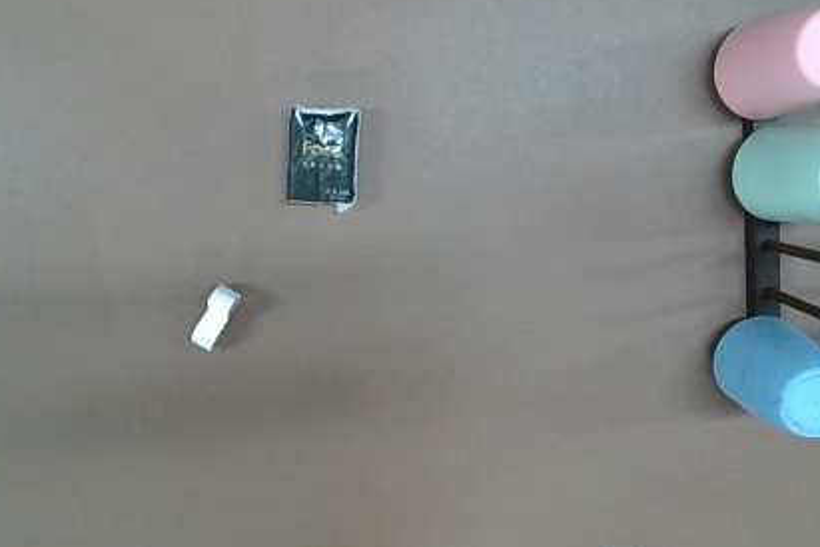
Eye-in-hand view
Centring the white paper scrap horizontally in the photo means moving it to the right.
The way the black packet must go, vertically in the frame, to land at the white paper scrap is down.
